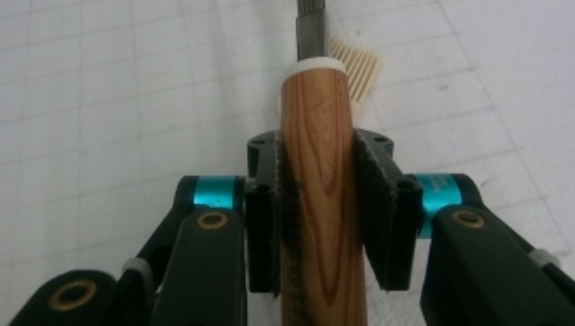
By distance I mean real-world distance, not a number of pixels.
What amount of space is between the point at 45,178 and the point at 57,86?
0.04 metres

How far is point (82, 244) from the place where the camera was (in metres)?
0.13

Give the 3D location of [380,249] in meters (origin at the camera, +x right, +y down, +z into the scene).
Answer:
(0.019, 0.018, 0.076)

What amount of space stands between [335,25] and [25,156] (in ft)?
0.46

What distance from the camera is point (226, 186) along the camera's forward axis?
77 millimetres

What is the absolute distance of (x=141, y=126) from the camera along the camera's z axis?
0.473ft

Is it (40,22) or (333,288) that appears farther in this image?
(40,22)

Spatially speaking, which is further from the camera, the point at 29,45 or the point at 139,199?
the point at 29,45

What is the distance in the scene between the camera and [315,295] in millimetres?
73

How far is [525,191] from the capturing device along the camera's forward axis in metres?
0.14

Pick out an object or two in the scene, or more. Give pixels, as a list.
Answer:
- wire whisk (318, 199)

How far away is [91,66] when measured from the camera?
0.15 metres

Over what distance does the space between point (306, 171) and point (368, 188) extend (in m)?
0.01

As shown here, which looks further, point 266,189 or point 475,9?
point 475,9

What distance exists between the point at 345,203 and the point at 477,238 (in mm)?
26

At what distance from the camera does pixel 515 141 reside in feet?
0.47

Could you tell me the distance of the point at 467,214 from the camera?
0.07 meters

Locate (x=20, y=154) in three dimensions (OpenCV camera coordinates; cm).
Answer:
(-10.5, -0.3, 14.0)
